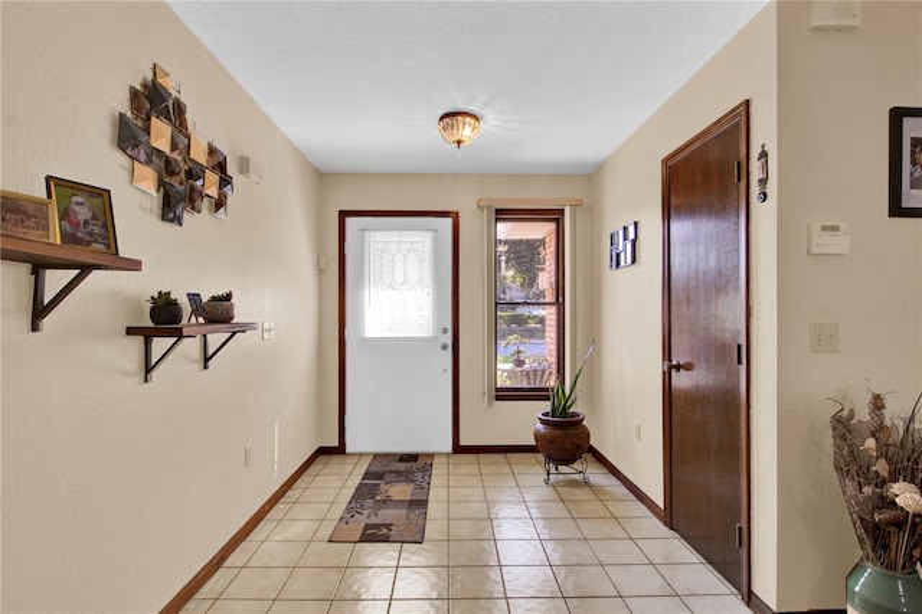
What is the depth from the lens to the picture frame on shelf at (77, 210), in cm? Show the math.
Opposite edges: (46, 176), (117, 254)
Actual size across the view: about 30.0 cm
Size in pixels = sqrt((117 - 46)^2 + (254 - 176)^2) = 105 px
Focal length: about 480 px
Distance from the camera = focal length * actual size / size in pixels = 480 * 30.0 / 105 = 137.1 cm
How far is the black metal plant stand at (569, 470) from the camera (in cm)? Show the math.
Opposite edges: (543, 471), (587, 470)
Actual size across the view: about 33.0 cm
Size in pixels = sqrt((587 - 543)^2 + (471 - 470)^2) = 44 px
Distance from the camera = focal length * actual size / size in pixels = 480 * 33.0 / 44 = 360.0 cm
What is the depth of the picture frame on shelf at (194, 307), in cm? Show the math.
Opposite edges: (194, 292), (196, 322)
Actual size across the view: about 12.6 cm
Size in pixels = sqrt((196 - 194)^2 + (322 - 292)^2) = 30 px
Distance from the camera = focal length * actual size / size in pixels = 480 * 12.6 / 30 = 201.6 cm
